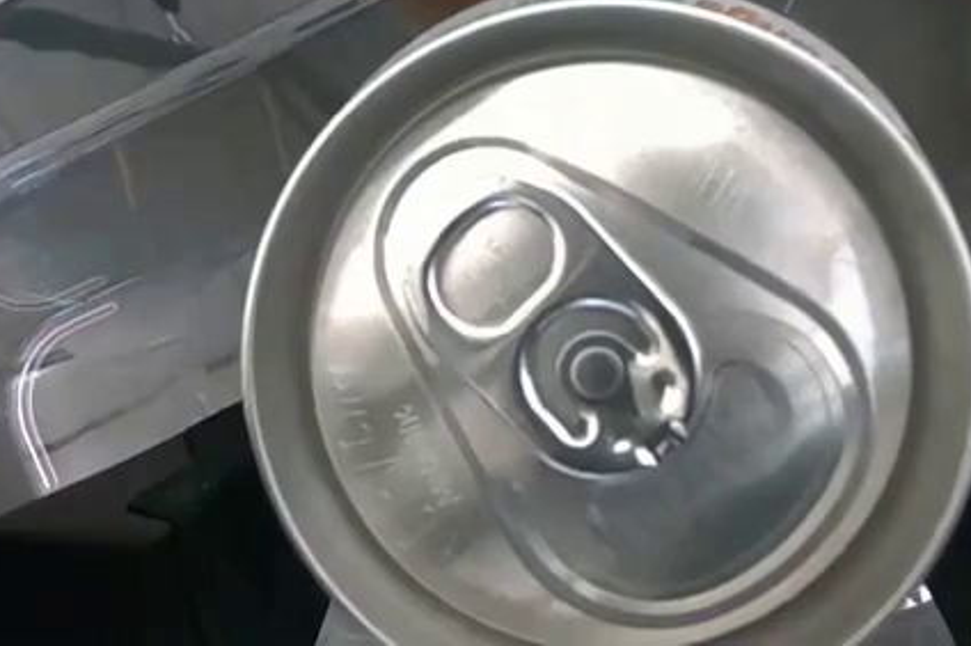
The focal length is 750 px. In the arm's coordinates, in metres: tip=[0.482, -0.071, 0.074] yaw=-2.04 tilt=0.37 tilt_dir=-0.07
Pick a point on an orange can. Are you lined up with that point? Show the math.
Orange can: pixel (605, 317)
Spot straight below the gripper: (624, 363)
Error right in the picture: about 0.002 m
Error up in the picture: about 0.012 m
Picture right, in the arm's axes = (cos(yaw), sin(yaw)) = (cos(-2.04), sin(-2.04)) = (-0.452, -0.892)
Picture up, in the arm's axes = (-sin(yaw), cos(yaw)) = (0.892, -0.452)
Move = error right * picture right + error up * picture up = 0.002 * (-0.452, -0.892) + 0.012 * (0.892, -0.452) = (0.010, -0.007) m
Target = tip + move = (0.482, -0.071) + (0.010, -0.007) = (0.492, -0.078) m
Length of the move = sqrt(0.010^2 + (-0.007)^2) = 0.012 m
Lined up (within 0.02 m)? 0.012 < 0.02, so yes
